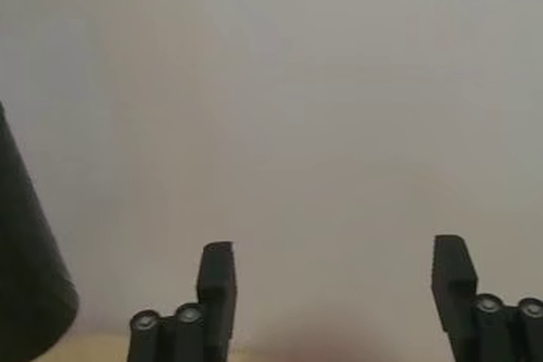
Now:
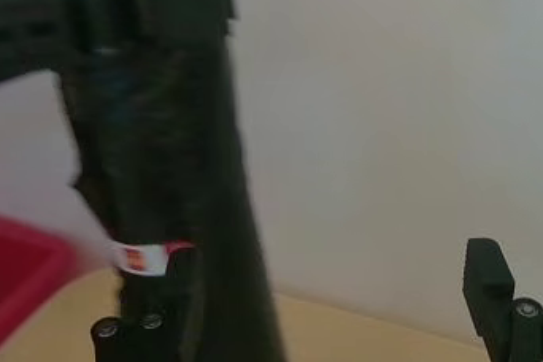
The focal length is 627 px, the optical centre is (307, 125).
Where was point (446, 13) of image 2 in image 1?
[419, 61]
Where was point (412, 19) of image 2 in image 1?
[382, 69]
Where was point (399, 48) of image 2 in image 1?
[369, 98]
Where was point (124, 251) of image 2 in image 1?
moved
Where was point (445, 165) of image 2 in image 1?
[419, 216]
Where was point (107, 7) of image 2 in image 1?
moved
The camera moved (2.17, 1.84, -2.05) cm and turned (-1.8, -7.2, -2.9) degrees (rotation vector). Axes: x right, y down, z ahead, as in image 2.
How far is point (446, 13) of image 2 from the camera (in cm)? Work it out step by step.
Same point in image 1: (419, 61)
Lens distortion: small
Without the rotation = (419, 61) rotated by (1.8, 7.2, 2.9) degrees = (507, 47)
Shift in x = 507 - 446 = 61 px
Pixels from centre = 507 - 307 = 200 px
Depth = (focal length * move right - pixels from centre * move ahead) / shift = (627 * 2.17 - 200 * (-2.05)) / 61 = (1360.59 - (-410)) / 61 = 1770.59 / 61 = 29.0 cm
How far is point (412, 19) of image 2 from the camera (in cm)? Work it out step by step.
Same point in image 1: (382, 69)
Lens distortion: small
Without the rotation = (382, 69) rotated by (1.8, 7.2, 2.9) degrees = (467, 54)
Shift in x = 467 - 412 = 55 px
Pixels from centre = 467 - 307 = 160 px
Depth = (focal length * move right - pixels from centre * move ahead) / shift = (627 * 2.17 - 160 * (-2.05)) / 55 = (1360.59 - (-328)) / 55 = 1688.59 / 55 = 30.7 cm
